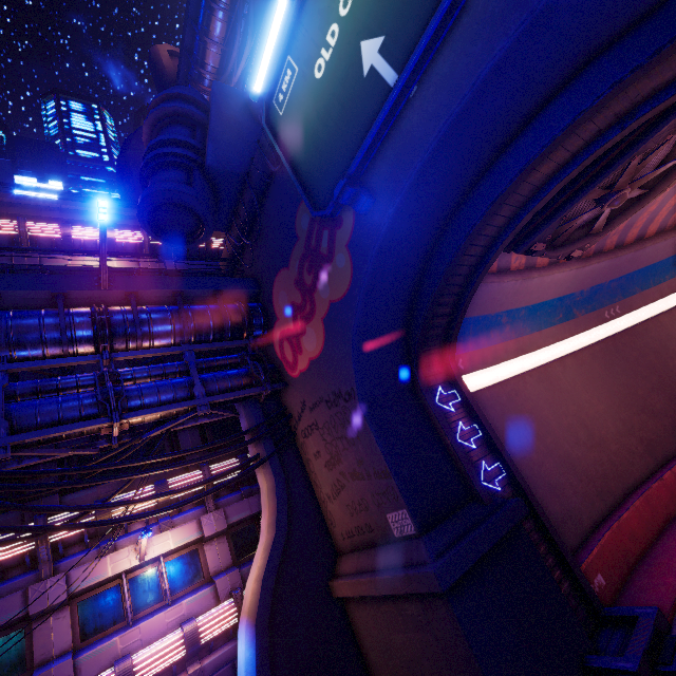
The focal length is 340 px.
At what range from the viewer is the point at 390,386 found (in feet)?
36.9

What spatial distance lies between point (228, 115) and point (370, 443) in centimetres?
1576

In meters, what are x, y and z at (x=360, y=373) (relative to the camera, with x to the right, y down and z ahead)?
(0.71, 1.10, 10.54)

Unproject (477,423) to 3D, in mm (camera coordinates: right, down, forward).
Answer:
(5137, 3121, 12406)

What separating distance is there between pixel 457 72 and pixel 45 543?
16932 mm

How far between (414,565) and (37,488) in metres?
9.97

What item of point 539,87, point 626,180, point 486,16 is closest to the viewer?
point 486,16

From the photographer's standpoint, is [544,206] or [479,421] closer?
[544,206]

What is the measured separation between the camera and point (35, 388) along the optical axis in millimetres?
10398

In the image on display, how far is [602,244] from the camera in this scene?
57.7 feet

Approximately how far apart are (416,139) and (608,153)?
5.91 meters

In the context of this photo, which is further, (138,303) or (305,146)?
(138,303)

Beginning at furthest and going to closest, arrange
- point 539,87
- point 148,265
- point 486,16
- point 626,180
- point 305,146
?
point 148,265, point 626,180, point 305,146, point 539,87, point 486,16

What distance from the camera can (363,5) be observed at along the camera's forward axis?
7.88 metres

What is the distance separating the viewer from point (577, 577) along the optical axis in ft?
33.9

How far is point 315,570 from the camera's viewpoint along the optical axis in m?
11.4

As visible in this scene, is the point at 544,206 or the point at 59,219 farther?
the point at 59,219

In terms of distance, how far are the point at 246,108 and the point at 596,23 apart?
1528 cm

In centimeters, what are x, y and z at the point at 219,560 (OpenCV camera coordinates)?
(-463, 866, 1317)

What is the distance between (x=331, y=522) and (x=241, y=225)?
12620mm

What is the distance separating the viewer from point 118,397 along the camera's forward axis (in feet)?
34.9

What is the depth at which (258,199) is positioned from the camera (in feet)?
45.8

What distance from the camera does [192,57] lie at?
31094mm
